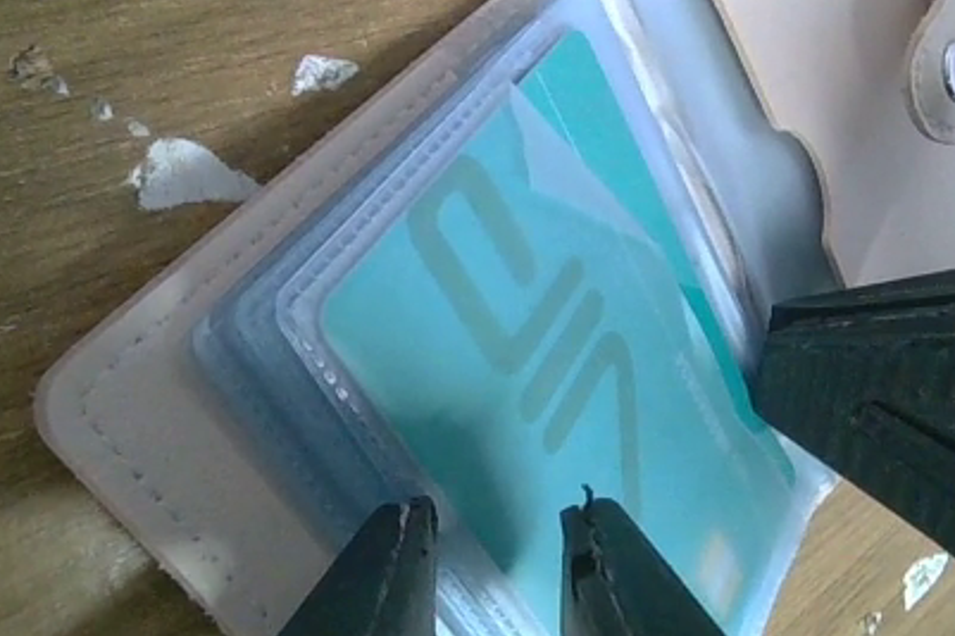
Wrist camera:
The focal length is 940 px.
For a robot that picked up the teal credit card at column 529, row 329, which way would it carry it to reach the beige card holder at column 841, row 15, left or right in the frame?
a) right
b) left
a
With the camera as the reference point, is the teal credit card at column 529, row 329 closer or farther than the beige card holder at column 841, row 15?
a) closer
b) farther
a
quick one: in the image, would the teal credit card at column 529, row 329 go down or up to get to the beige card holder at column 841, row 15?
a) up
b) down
a
